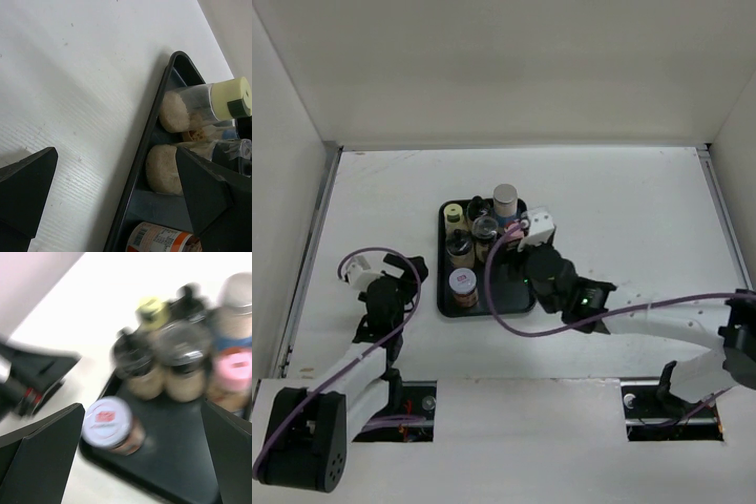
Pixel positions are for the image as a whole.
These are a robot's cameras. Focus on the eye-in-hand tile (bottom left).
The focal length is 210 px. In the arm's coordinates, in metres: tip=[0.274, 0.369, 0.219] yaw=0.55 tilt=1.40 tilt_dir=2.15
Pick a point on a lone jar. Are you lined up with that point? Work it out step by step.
Lone jar: at (106, 423)
Going straight down, the gripper lands at: (172, 455)
Gap right in the picture ≈ -0.071 m
Gap up in the picture ≈ 0.026 m
Picture right, in the arm's axes = (cos(yaw), sin(yaw)) = (cos(0.55), sin(0.55)) = (0.853, 0.523)
Picture up, in the arm's axes = (-sin(yaw), cos(yaw)) = (-0.523, 0.853)
Move = gap right * picture right + gap up * picture up = -0.071 * (0.853, 0.523) + 0.026 * (-0.523, 0.853) = (-0.074, -0.015) m
Goal = tip + move = (0.274, 0.369) + (-0.074, -0.015) = (0.200, 0.354) m
Length of the move = sqrt((-0.074)^2 + (-0.015)^2) = 0.076 m
Lined up (within 0.02 m)? 0.076 >= 0.02, so no
